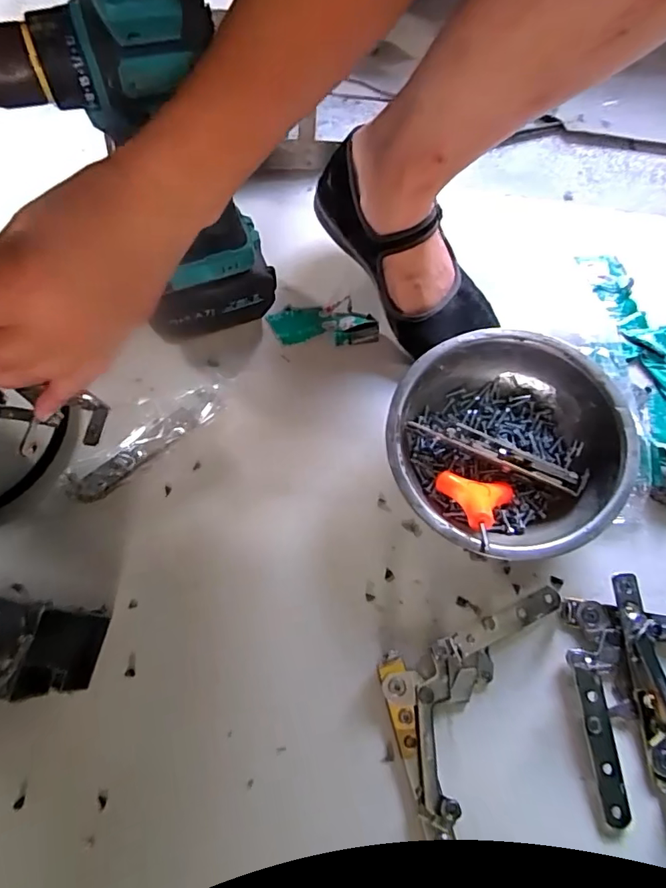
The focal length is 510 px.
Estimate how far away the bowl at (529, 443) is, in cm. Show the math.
Edge pixels: (385, 443), (641, 443)
Physical span: about 20.7 cm
Span in pixels = 641 - 385 = 256 px
Depth = focal length * physical span / span in pixels = 510 * 20.7 / 256 = 41.2 cm
